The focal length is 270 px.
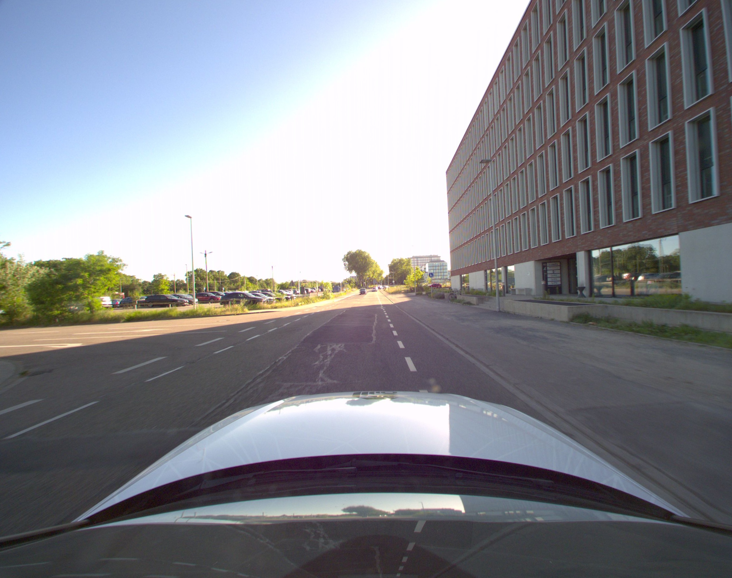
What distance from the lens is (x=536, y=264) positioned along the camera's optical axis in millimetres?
20526

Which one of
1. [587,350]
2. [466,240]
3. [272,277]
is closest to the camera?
[587,350]

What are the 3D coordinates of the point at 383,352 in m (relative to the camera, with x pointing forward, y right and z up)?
(6.73, 0.31, -1.57)

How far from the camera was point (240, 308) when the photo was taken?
24743 millimetres

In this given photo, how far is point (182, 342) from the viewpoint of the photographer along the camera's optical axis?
33.3 ft

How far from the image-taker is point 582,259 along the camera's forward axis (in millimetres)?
15527

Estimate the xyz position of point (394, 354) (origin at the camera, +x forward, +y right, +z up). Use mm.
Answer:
(6471, 545, -1564)

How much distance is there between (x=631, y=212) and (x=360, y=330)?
44.3 ft

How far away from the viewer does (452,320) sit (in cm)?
1273

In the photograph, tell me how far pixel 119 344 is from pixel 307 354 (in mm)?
9085

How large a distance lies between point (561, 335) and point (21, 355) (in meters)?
17.4

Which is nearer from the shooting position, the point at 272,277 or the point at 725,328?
the point at 725,328

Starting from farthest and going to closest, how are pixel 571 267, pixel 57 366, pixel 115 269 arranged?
pixel 115 269, pixel 571 267, pixel 57 366

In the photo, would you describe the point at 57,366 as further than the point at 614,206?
No

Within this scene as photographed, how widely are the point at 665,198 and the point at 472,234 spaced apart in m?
24.4

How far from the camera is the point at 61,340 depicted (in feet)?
39.5

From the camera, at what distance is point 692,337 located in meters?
6.48

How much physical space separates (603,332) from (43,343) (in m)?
20.8

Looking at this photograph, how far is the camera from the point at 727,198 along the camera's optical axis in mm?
8859

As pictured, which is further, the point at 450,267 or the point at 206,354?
the point at 450,267

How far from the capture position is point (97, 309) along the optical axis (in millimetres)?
22258

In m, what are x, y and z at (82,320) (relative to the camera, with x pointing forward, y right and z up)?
(21.12, -22.25, -2.51)

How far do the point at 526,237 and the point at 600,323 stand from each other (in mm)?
14358
